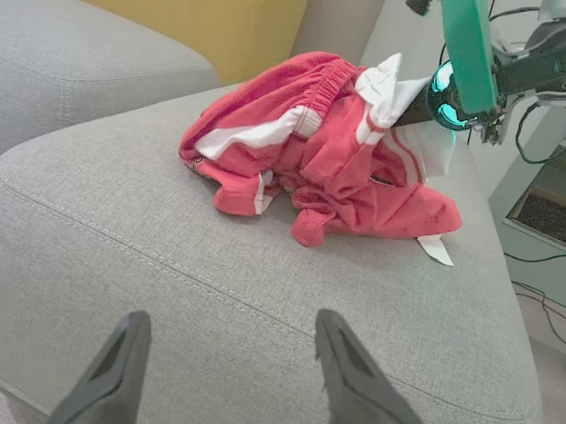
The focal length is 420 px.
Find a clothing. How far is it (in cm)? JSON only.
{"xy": [326, 163], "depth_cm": 32.8}
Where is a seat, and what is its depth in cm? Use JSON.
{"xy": [211, 319], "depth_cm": 31.9}
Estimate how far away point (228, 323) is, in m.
0.32
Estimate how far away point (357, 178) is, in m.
0.34
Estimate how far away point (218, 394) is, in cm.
32.8
